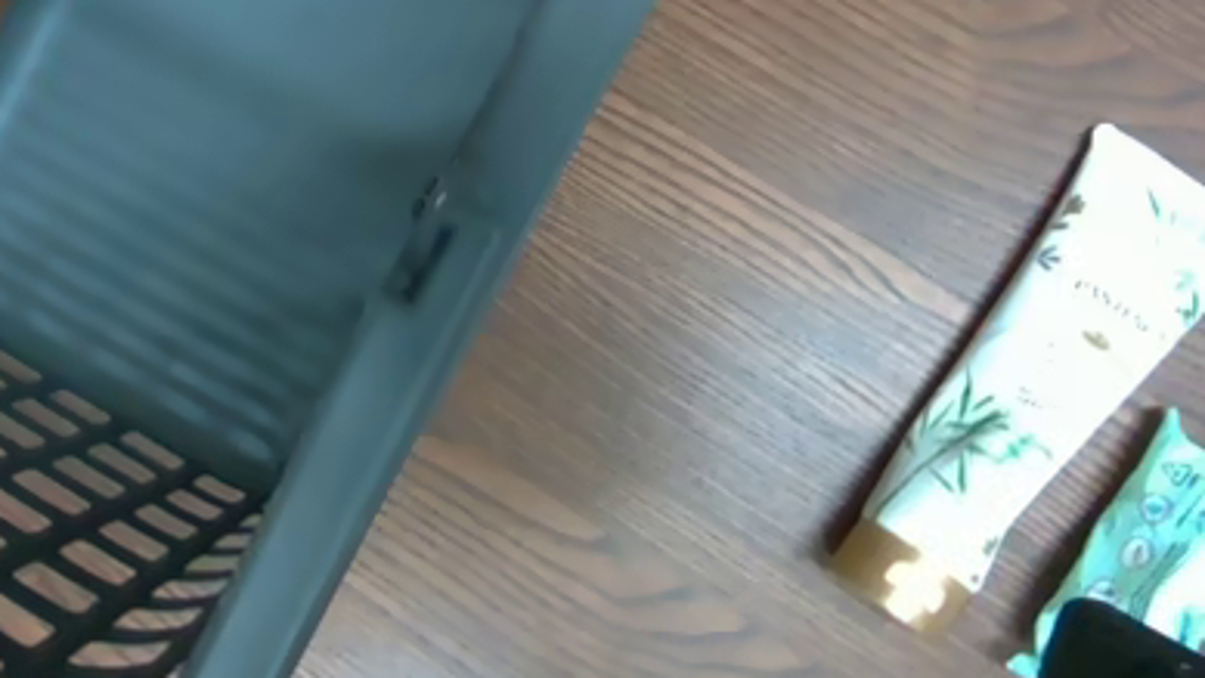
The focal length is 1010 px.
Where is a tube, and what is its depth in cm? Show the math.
Position in the image: (1150, 246)
Edges: (906, 620), (1188, 176)
Span in pixels = sqrt((1188 - 906)**2 + (620 - 176)**2) = 526 px
Actual span ~ 20.8 cm
Distance from the camera = focal length * actual span / span in pixels = 1010 * 20.8 / 526 = 39.9 cm
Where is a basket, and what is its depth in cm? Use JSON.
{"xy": [57, 60], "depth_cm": 43.7}
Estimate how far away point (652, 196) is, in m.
0.434
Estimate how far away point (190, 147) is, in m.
0.430
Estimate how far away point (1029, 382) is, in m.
0.377
